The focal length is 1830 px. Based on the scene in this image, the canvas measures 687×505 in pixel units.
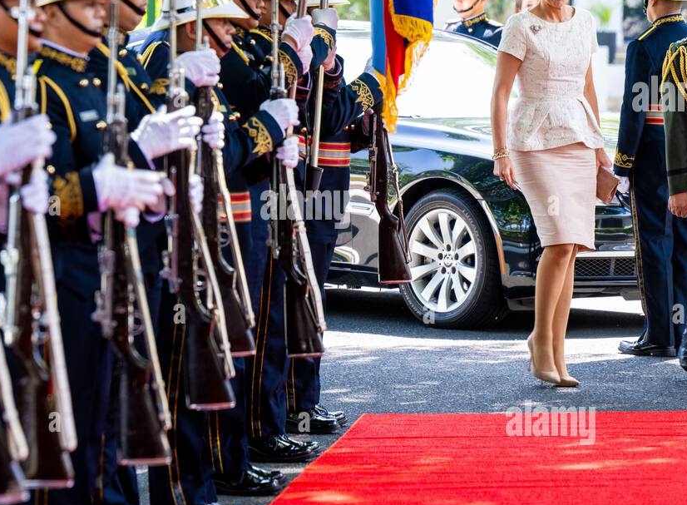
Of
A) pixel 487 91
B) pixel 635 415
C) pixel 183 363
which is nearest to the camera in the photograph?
pixel 183 363

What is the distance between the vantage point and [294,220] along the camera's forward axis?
24.4 feet

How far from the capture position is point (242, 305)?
6534mm

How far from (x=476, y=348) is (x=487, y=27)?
3.61m

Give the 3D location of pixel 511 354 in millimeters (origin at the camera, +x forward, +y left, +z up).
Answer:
(10305, -941, -574)

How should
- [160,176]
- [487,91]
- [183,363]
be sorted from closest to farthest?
[160,176]
[183,363]
[487,91]

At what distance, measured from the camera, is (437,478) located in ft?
23.5

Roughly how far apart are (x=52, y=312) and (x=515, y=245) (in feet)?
20.7

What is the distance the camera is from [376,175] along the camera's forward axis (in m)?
9.12

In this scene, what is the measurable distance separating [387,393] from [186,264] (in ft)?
11.0

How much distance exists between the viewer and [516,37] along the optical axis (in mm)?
9071

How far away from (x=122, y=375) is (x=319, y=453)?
2.62m

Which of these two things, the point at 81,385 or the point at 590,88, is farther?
the point at 590,88

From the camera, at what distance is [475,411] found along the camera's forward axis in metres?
8.69

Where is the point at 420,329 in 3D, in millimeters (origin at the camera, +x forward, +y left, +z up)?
(11382, -477, -480)

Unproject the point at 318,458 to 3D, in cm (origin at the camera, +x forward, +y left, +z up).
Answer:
(769, 10, -87)

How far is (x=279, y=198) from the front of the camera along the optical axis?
733 centimetres

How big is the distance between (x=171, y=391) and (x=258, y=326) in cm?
116

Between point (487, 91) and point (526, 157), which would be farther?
point (487, 91)

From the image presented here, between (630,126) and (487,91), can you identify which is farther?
(487,91)

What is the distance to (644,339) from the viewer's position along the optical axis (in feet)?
34.2

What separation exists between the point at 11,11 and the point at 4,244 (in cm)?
65

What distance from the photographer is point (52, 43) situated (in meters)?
5.54
